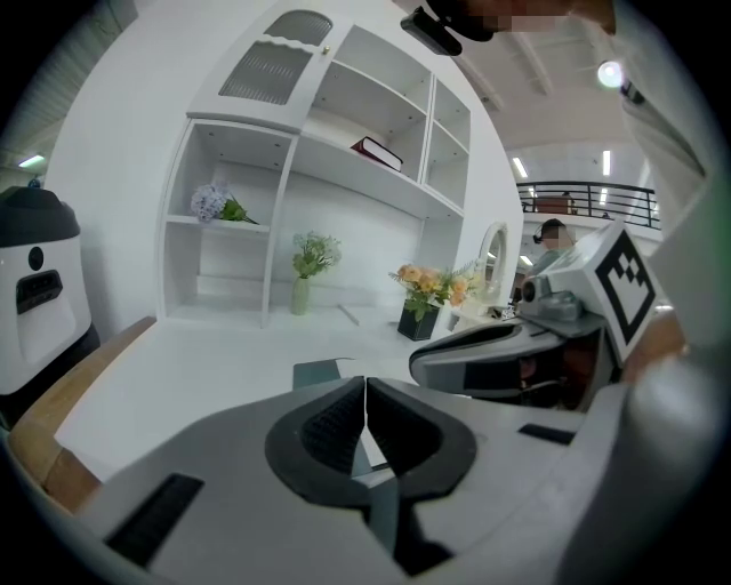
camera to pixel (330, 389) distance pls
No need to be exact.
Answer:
85mm
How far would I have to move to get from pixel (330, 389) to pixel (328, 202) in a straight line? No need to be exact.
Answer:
695mm
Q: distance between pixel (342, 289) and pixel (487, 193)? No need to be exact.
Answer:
1426mm
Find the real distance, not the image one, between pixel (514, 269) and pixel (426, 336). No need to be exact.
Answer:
2134mm
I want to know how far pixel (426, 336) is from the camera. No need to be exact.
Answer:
561mm
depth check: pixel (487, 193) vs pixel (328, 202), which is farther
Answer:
Pixel (487, 193)
